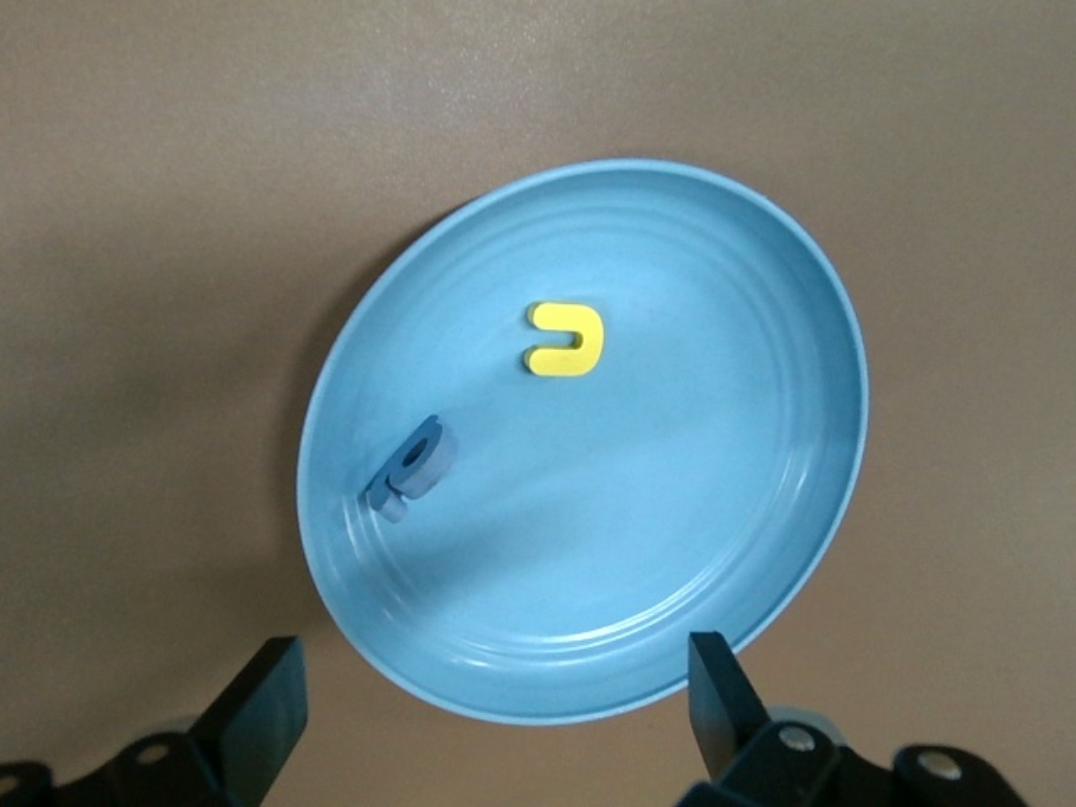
Question: Which way should the blue plate located at (705, 557) be pushed to move it toward the nearest side edge of the photo, right or left? Format: JSON
Answer: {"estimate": "right"}

Question: Which direction, right or left as seen by the camera, moves the yellow letter located at (592, 340) horizontally farther from the blue letter located at (412, 469)? Format: JSON
Answer: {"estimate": "right"}

Question: For a vector drawn from the yellow letter located at (592, 340) to the blue letter located at (412, 469) in image coordinates, does its horizontal component point right or left? Format: JSON
Answer: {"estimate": "left"}

